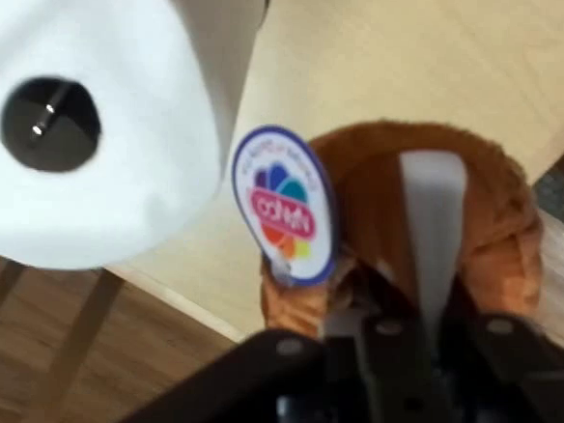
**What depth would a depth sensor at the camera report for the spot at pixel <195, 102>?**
27.9 centimetres

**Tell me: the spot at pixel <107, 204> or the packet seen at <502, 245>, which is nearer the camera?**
the packet seen at <502, 245>

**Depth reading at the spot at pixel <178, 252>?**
65.1 centimetres

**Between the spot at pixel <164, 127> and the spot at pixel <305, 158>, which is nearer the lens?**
the spot at pixel <305, 158>

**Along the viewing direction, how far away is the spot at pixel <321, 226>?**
14.5 centimetres

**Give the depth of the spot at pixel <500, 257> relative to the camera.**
15.0 centimetres

